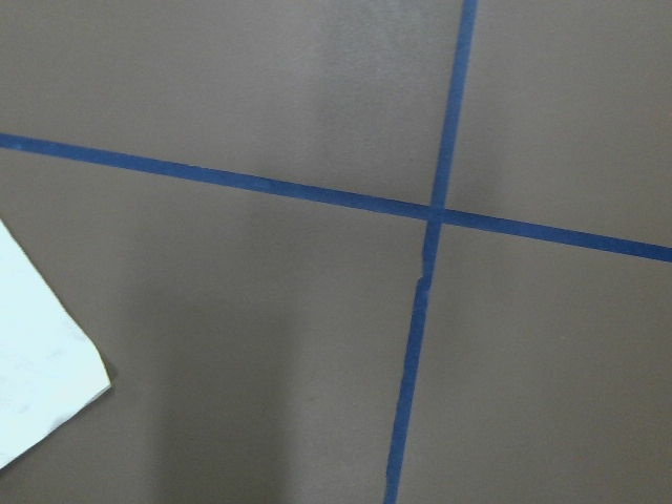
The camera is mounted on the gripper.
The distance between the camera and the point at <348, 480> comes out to 32.8 centimeters.
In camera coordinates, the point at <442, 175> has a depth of 33.1 centimeters.
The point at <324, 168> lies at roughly 33.1 centimeters from the camera.
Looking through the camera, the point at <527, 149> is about 33.1 centimeters away.
